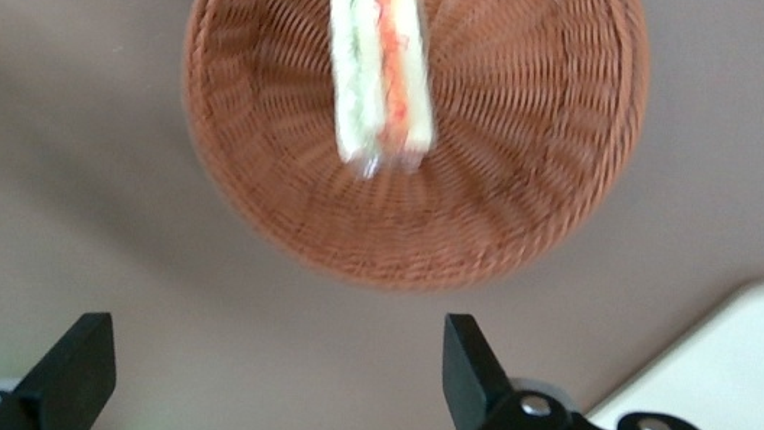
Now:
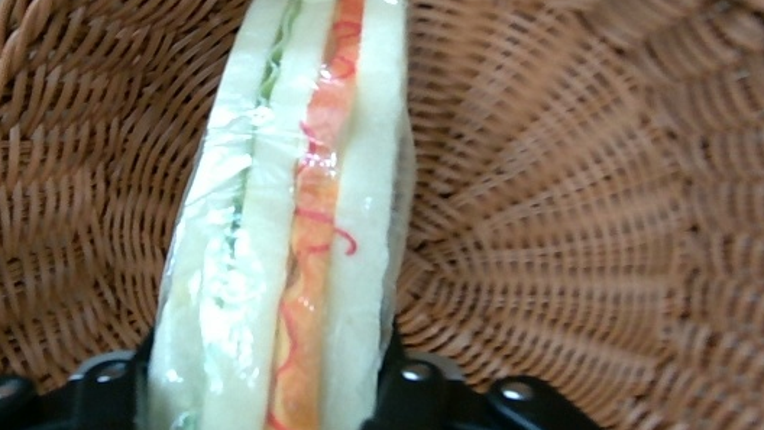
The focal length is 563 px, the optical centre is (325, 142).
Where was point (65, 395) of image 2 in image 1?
on the gripper
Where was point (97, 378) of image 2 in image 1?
on the gripper
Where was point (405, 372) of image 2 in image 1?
on the gripper
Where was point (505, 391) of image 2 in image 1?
on the gripper
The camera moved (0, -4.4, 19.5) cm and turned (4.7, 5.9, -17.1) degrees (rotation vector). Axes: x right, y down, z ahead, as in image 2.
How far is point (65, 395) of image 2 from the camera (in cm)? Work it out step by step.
In image 1: it moves with the camera, so can't triangulate
Estimated depth ≈ 11.5 cm
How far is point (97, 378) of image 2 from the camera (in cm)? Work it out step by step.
In image 1: it moves with the camera, so can't triangulate
Estimated depth ≈ 11.3 cm
